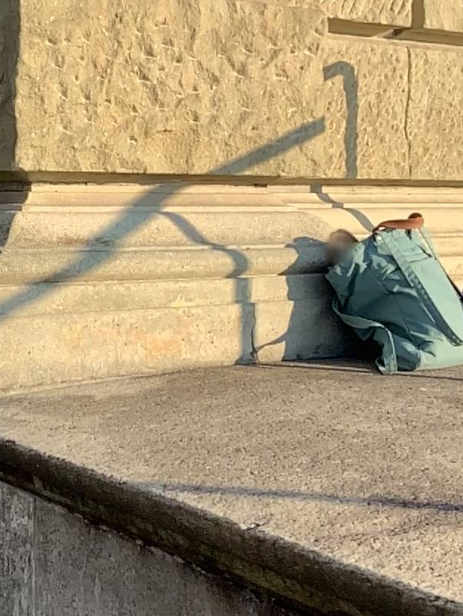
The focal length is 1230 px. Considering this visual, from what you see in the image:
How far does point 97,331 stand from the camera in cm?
267

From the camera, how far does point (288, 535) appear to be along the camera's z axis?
1672mm

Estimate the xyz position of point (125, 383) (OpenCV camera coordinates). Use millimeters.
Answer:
(-224, 161, 2625)

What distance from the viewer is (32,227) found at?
2665mm

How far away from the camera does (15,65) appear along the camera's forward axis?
265cm

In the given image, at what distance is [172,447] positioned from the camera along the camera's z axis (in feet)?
6.84

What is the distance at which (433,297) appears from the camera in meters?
3.10

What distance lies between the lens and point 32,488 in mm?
2242

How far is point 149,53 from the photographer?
2867 mm

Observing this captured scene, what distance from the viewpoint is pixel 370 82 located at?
157 inches
